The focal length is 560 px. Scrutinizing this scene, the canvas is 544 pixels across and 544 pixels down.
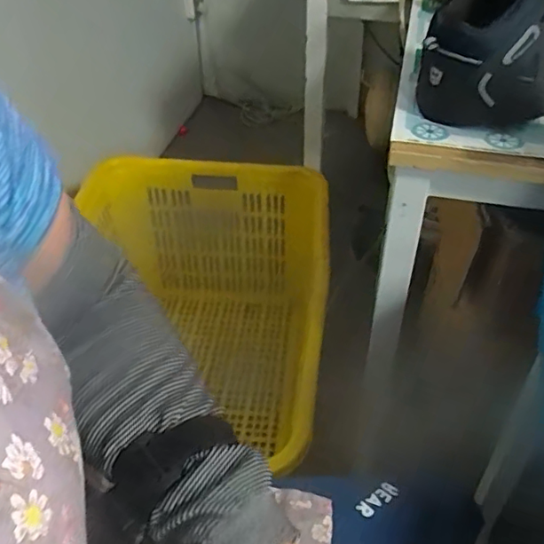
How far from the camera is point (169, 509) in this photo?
30.7cm

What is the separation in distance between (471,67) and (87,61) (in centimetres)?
199.4

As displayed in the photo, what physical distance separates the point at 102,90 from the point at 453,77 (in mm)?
1959

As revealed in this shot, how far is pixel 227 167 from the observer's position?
1.307 meters

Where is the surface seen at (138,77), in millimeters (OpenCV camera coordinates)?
(-513, -756, 2241)

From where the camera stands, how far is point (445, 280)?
4.115 feet

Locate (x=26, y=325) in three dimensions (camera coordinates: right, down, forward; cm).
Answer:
(-10.5, 2.3, 25.2)

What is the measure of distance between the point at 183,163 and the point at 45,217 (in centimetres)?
104.2

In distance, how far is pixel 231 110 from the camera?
7.858 feet

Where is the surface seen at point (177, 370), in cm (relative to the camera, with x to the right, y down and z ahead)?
(-5.7, 6.0, 34.9)

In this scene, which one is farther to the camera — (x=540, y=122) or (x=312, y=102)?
(x=312, y=102)

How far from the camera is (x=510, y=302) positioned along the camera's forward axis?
0.824 meters

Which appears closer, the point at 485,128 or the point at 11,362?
the point at 11,362

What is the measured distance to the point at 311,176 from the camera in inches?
50.04

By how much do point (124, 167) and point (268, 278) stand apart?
0.468 meters

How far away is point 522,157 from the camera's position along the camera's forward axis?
1.889 ft

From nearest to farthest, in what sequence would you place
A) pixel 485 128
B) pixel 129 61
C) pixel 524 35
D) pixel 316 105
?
pixel 524 35 → pixel 485 128 → pixel 316 105 → pixel 129 61

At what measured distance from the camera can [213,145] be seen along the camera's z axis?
7.452ft

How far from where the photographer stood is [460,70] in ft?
1.912

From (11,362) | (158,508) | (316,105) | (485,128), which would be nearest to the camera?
(11,362)

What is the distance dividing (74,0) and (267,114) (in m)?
0.807

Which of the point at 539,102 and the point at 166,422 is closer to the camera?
the point at 166,422

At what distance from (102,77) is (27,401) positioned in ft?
7.409
